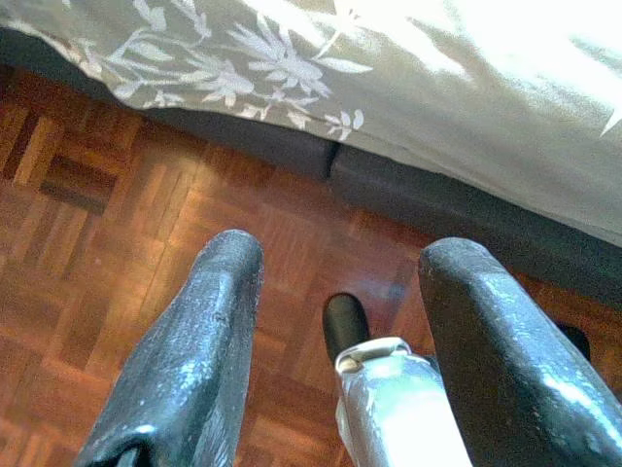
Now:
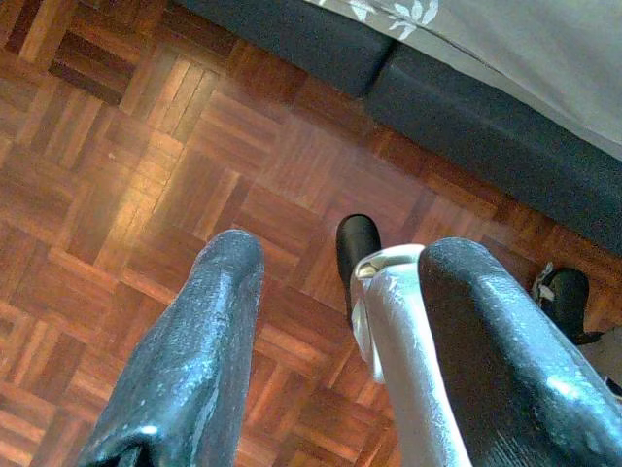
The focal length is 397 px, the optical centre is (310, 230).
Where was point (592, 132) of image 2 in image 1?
[536, 207]
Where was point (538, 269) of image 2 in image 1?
hidden
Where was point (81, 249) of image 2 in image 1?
[72, 355]
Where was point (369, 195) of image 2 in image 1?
[349, 272]
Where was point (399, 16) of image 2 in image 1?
[333, 123]
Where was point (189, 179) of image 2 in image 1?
[172, 276]
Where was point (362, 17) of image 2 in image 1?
[302, 126]
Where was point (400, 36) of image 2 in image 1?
[340, 137]
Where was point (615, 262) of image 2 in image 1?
[612, 313]
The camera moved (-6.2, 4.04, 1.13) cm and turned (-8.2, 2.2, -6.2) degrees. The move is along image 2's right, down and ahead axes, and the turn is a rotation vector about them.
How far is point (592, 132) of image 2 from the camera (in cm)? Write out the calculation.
Same point in image 1: (536, 207)
Lens distortion: small
With the camera's turn undone = (536, 207) rotated by (8.2, -2.2, 6.2) degrees = (523, 174)
Parallax in x = 523 - 592 = -69 px
Pixels from centre = 523 - 310 = 213 px
Depth = (focal length * move right - pixels from centre * move ahead) / parallax = (397 * (-6.2) - 213 * 1.13) / (-69) = (-2461.4 - 240.69) / (-69) = -2702.09 / (-69) = 39.2 cm
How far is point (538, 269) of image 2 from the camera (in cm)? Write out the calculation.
Same point in image 1: hidden, so can't triangulate
Estimated depth ~ 67.3 cm
